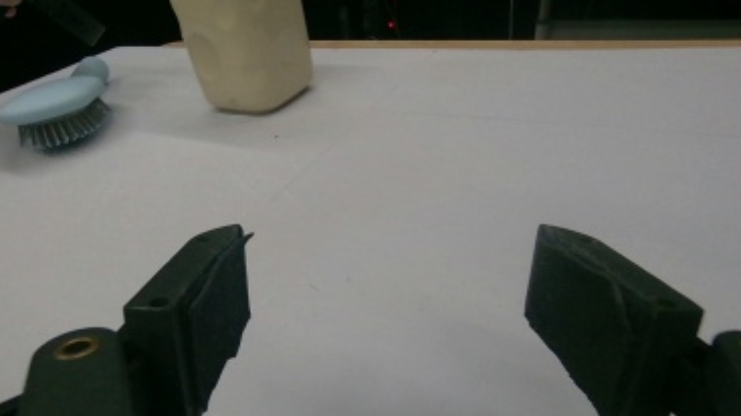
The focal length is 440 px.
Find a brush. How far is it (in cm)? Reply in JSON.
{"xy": [57, 112], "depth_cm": 33.4}
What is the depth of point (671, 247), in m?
0.185
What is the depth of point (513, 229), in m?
0.208
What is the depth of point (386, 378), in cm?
15.6
